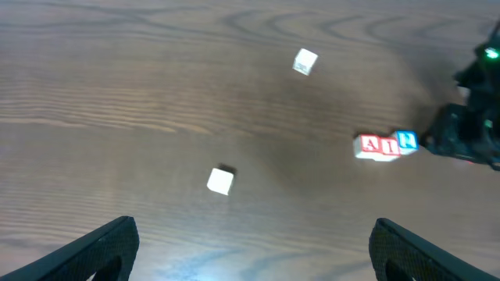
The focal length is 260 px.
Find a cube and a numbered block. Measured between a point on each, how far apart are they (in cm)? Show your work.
Cube: pixel (306, 57), depth ≈ 45.8 cm
Numbered block: pixel (407, 139), depth ≈ 40.3 cm
Difference across the image ≈ 21.1 cm
Depth difference = 45.8 - 40.3 = 5.5 cm
Total distance = sqrt(difference across the image^2 + depth difference^2) = sqrt(21.1^2 + 5.5^2) = 21.8 cm
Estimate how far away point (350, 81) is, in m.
0.48
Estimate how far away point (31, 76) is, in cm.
47.7
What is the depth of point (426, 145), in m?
0.40
